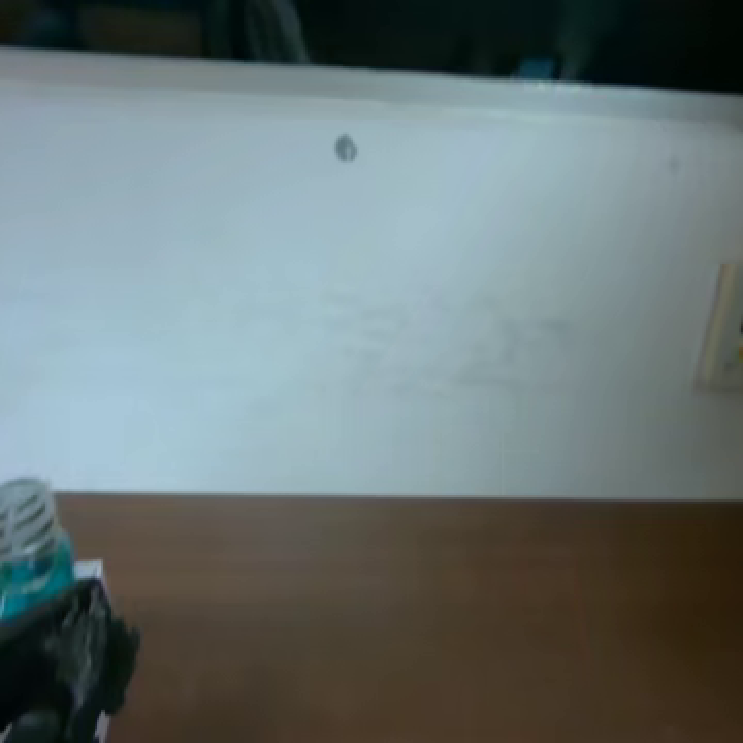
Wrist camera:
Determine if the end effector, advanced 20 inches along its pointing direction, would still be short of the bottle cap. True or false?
false
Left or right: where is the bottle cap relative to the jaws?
left
